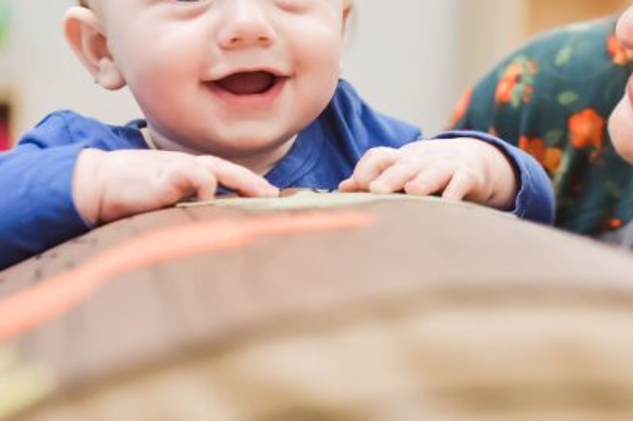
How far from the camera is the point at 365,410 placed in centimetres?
39

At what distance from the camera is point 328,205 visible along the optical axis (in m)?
0.63

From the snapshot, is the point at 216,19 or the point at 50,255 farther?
the point at 216,19

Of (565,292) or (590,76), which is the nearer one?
(565,292)

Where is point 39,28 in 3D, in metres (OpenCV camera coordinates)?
(-0.84, -0.56, 4.14)

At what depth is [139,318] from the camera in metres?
0.42

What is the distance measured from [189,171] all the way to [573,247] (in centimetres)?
34

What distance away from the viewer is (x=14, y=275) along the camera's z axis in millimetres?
613

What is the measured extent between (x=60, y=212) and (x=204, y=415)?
0.45 m

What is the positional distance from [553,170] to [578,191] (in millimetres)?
36

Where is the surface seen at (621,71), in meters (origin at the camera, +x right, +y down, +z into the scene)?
(0.34, -0.15, 1.46)

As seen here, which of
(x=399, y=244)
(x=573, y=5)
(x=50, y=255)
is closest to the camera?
(x=399, y=244)

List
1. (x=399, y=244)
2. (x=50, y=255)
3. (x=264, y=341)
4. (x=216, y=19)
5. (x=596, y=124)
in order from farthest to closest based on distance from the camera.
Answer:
(x=596, y=124)
(x=216, y=19)
(x=50, y=255)
(x=399, y=244)
(x=264, y=341)

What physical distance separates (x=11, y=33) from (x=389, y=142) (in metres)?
3.15

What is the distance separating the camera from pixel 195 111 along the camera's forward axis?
983 millimetres

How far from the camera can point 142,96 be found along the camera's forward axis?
100 centimetres

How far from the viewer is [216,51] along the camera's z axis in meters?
0.96

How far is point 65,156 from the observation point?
86cm

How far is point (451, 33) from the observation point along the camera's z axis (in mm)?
4407

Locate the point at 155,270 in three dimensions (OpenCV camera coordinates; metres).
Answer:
(-0.06, 0.02, 0.48)

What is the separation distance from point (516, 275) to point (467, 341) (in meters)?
0.04

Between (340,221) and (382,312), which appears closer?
(382,312)

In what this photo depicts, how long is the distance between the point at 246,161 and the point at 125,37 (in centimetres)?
14
